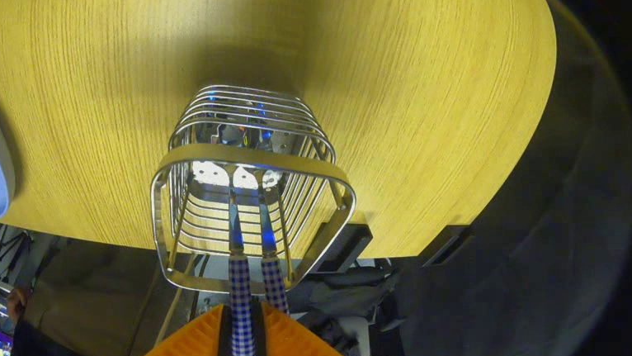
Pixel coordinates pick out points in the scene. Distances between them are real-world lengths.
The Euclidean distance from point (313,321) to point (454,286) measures 0.533 m.
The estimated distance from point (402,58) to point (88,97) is 0.240 m.
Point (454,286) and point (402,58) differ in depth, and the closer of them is point (402,58).
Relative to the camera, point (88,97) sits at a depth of 0.143 m.
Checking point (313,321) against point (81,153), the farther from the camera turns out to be point (313,321).
